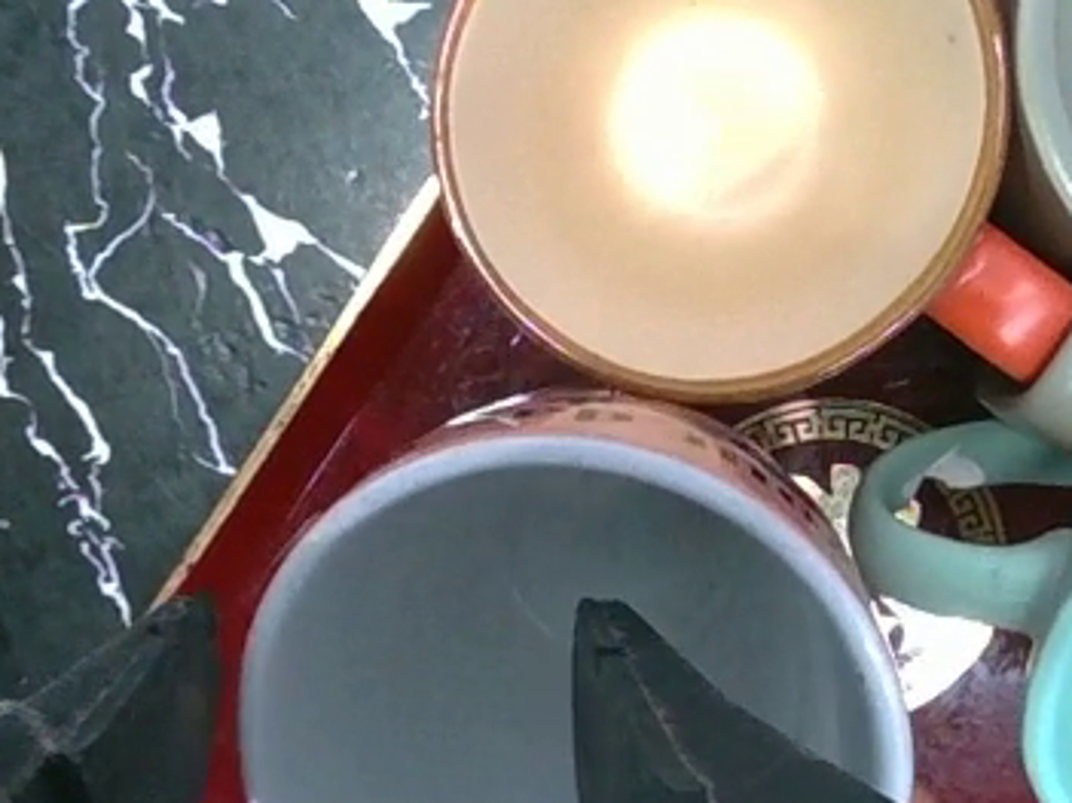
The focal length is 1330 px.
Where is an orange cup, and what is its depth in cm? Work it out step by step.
Pixel: (725, 62)
Opposite edges: (449, 218), (1002, 54)
Apparent span = √((1002 − 449)² + (218 − 54)²) = 577 px
Real span ≈ 6.3 cm
Distance = focal length × real span / apparent span = 1330 × 6.3 / 577 = 14.5 cm
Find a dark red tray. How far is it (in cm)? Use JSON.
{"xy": [419, 358], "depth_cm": 21.8}
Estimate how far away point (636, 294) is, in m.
0.159
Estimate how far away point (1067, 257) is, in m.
0.153
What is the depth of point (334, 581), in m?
0.139
